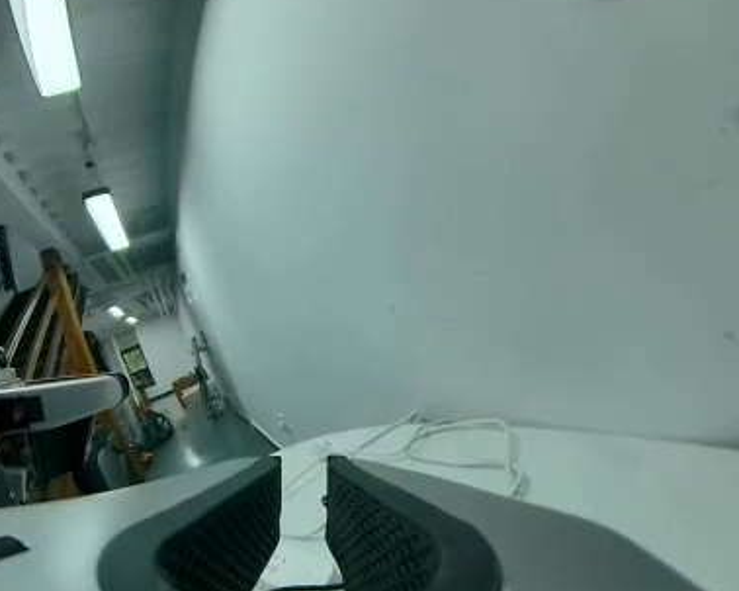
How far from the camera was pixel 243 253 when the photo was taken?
1199mm

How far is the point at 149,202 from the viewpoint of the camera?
242.5 cm

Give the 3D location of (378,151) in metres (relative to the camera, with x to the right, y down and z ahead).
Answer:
(0.022, -0.250, 0.497)

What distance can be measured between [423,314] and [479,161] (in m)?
0.272

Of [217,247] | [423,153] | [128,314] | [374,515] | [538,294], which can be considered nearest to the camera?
[374,515]

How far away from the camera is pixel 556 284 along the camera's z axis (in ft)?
1.172

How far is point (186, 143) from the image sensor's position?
1.388m

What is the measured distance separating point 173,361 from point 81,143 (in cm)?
304.8

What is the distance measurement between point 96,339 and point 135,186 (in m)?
2.162

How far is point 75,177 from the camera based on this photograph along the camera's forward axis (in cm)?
148.0

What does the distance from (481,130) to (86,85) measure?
1961 mm

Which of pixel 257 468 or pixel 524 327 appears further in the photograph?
pixel 524 327

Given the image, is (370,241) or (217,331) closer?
(370,241)

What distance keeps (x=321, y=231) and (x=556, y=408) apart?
586 mm

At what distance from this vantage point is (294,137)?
654 millimetres

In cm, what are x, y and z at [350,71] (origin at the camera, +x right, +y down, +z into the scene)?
(-1.7, -39.9, 46.5)

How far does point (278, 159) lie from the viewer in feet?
2.419

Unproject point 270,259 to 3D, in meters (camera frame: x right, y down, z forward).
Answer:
(-0.341, -0.130, 0.988)

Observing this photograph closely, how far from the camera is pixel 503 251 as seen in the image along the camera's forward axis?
398mm

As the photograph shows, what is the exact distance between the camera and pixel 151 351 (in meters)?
3.286

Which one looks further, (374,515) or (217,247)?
(217,247)

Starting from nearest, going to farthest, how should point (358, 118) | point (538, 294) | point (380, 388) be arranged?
point (538, 294) → point (358, 118) → point (380, 388)

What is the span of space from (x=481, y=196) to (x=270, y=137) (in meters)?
0.612
